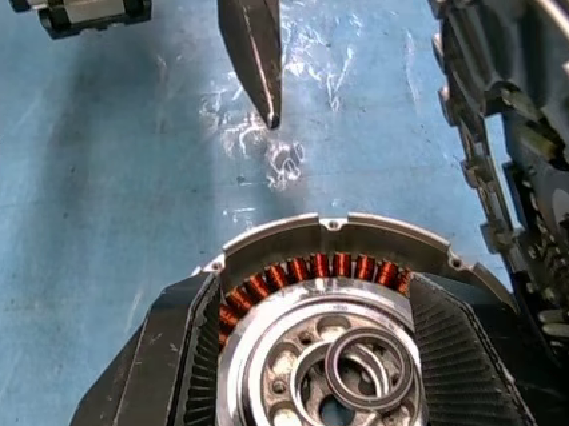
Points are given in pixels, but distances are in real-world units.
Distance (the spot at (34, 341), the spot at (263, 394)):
8.1 centimetres
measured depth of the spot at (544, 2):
6.7 centimetres
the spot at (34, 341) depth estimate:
15.9 centimetres
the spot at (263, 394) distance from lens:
12.5 centimetres
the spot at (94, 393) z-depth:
6.7 centimetres
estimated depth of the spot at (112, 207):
19.1 centimetres
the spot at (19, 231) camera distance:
18.6 centimetres
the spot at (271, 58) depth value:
14.3 centimetres
